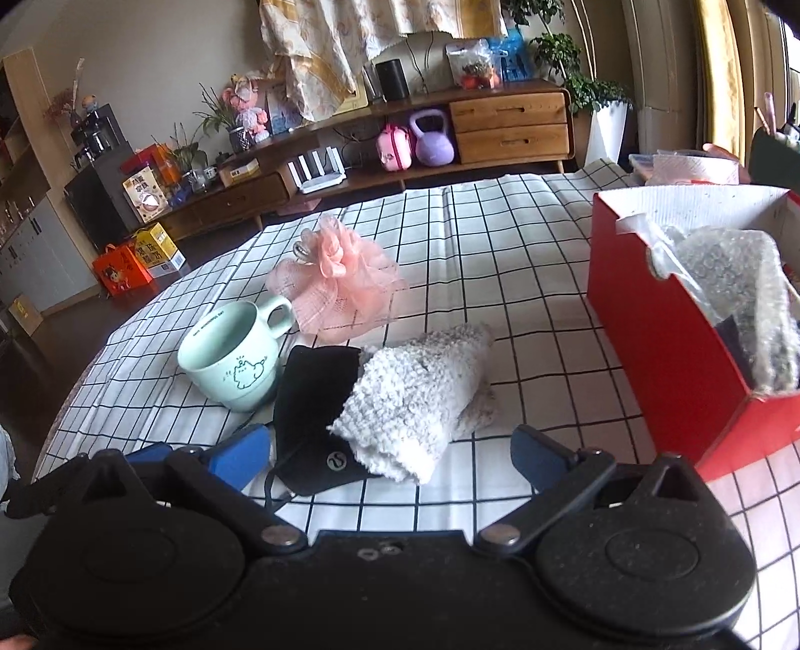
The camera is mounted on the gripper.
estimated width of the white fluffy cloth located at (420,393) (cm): 8.5
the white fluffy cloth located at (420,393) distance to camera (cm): 23.1
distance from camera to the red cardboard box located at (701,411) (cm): 14.4
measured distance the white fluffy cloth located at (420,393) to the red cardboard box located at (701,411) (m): 0.170
